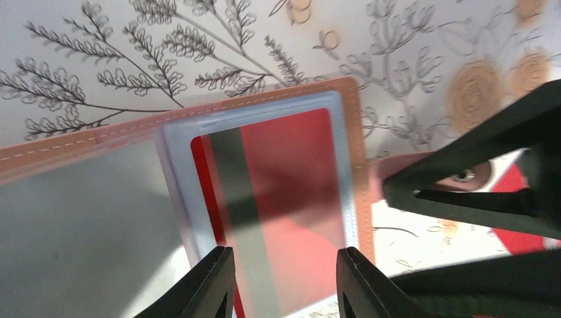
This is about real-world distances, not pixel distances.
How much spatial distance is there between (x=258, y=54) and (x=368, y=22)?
0.050m

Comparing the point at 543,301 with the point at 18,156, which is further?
the point at 18,156

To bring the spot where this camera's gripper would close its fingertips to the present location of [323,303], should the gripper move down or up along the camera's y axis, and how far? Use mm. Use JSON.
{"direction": "down", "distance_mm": 34}

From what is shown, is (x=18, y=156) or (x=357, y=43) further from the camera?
(x=357, y=43)

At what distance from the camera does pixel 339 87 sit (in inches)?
4.78

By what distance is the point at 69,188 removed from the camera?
0.097m

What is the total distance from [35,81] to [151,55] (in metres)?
0.036

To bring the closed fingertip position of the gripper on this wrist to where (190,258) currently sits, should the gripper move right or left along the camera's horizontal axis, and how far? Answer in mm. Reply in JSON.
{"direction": "left", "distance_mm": 38}

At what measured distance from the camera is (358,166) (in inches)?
5.16

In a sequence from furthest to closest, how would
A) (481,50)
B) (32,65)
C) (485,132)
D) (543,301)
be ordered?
(481,50) → (485,132) → (32,65) → (543,301)

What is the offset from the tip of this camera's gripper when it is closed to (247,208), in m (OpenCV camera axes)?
(-0.015, -0.015, 0.017)

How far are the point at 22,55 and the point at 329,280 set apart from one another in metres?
0.143

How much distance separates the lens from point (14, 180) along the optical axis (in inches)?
3.65

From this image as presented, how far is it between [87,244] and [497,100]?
204 mm

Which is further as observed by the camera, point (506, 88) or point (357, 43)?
point (506, 88)

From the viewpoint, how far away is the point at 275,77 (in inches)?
4.46

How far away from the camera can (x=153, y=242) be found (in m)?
0.108

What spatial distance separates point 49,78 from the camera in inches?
3.56

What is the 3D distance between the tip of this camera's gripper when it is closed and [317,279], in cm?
4.4

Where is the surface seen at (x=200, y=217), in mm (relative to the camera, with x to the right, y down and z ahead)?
(-31, 22, 108)

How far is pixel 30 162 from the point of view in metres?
0.093

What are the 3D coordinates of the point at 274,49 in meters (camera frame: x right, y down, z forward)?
(-0.003, -0.042, 0.111)

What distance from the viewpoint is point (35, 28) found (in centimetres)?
8.7

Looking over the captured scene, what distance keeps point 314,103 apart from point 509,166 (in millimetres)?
136

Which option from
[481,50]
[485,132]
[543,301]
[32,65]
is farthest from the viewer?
[481,50]

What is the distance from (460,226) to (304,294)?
10.4 cm

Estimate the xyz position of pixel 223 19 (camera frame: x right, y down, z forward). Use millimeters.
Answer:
(-21, -50, 103)
